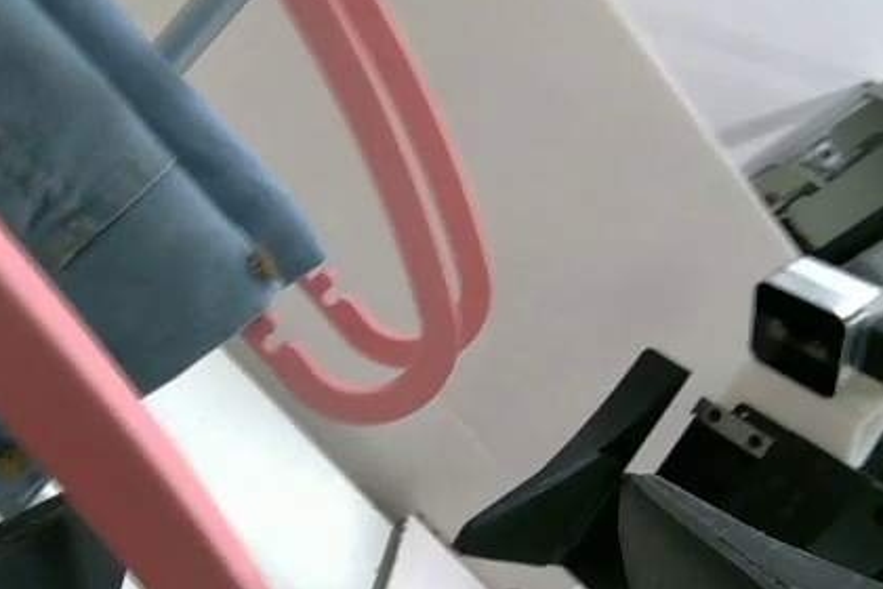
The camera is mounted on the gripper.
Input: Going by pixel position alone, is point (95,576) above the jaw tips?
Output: no
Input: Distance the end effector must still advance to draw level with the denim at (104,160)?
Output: 16.8 cm
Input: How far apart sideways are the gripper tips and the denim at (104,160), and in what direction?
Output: 9.9 cm to the left
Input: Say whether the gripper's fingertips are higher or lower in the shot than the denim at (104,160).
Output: lower
